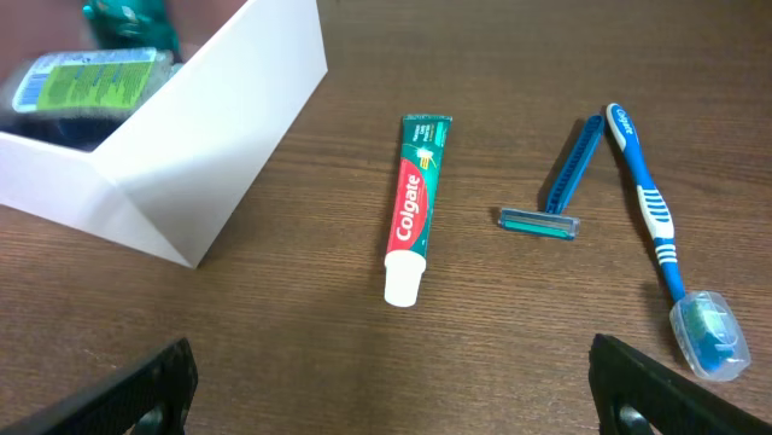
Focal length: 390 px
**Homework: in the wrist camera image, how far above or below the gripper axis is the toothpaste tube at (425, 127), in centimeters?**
Move 1.7 cm up.

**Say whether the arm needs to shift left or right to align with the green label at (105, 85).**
Left, as far as I can tell.

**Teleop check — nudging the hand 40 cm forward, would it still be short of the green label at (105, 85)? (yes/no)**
no

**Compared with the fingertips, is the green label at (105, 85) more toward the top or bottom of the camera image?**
The green label at (105, 85) is closer to the top edge than the fingertips.

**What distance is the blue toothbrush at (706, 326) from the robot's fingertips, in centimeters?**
Approximately 16.5 cm.

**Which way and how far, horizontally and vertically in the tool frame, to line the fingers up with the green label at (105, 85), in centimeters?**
It's 17.2 cm left and 4.5 cm up.

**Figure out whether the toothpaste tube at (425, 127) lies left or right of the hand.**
Confirmed: right.

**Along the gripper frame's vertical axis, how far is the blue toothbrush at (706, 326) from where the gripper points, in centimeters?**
Go 4.5 cm down.

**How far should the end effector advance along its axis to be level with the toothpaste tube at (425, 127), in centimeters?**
18.9 cm along the approach axis.

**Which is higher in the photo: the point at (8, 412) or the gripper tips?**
The gripper tips are higher in the photo.

